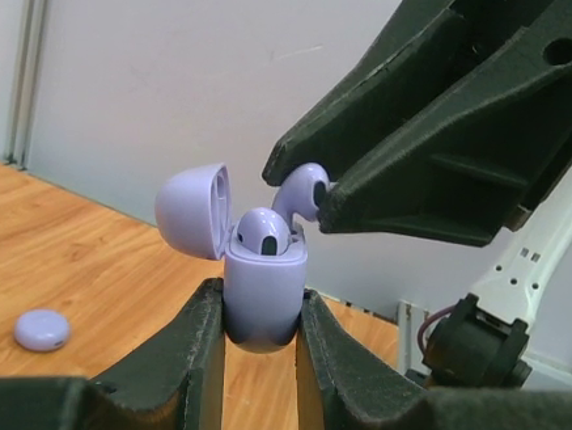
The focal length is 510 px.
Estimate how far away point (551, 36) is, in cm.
13.8
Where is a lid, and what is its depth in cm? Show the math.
Pixel: (193, 202)
Edge pixels: (192, 168), (192, 256)
Apparent span = 256 - 168 = 88 px
Real span ≈ 2.2 cm
Distance = focal length · real span / apparent span = 510 · 2.2 / 88 = 12.8 cm
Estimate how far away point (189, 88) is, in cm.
82.5
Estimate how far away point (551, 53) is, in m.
0.14
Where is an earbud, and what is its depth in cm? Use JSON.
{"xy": [303, 189], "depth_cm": 13.1}
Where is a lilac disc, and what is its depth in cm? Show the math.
Pixel: (41, 329)
Edge pixels: (15, 331), (68, 331)
Apparent span = 68 - 15 = 53 px
Real span ≈ 4.7 cm
Distance = focal length · real span / apparent span = 510 · 4.7 / 53 = 45.2 cm
